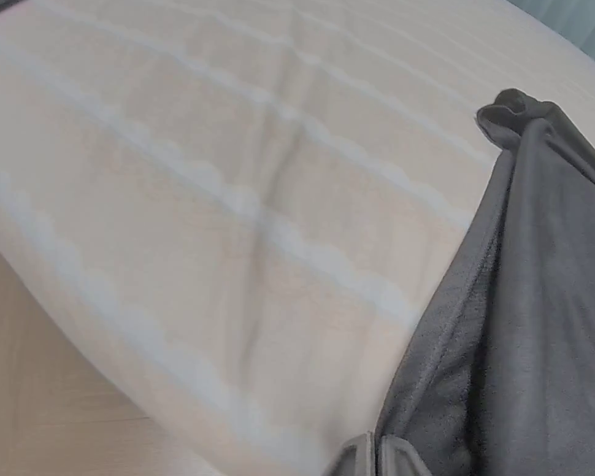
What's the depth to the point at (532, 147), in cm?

Depth: 19.6 centimeters.

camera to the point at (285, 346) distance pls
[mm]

About 124 millimeters from the camera.

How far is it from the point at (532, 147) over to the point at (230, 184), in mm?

My estimate is 215 millimeters.

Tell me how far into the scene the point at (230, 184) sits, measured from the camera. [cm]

Roughly 16.7 centimeters from the viewpoint.

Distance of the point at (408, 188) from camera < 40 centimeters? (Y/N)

Y

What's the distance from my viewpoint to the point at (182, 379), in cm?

12.0 centimeters or so.

